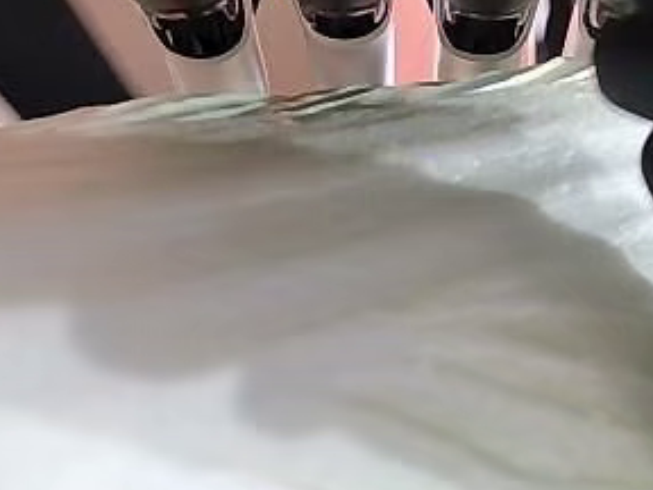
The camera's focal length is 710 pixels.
Say the depth of the spot at (x=236, y=28). Answer in a sentence.

The spot at (x=236, y=28) sits about 120 millimeters away.

Need depth of the spot at (x=465, y=441) from the camera. Tell me briefly.

95 millimeters from the camera.

How much further away from here is the spot at (x=193, y=21) than the spot at (x=486, y=432)? Answer in a sentence.

My estimate is 20 millimeters.

So how far away from us is the spot at (x=143, y=225) in this picture? Answer in a sentence.

The spot at (x=143, y=225) sits about 116 millimeters away.

What distance separates the spot at (x=270, y=384) from the camera? Tell me briefly.

Roughly 98 millimeters from the viewpoint.

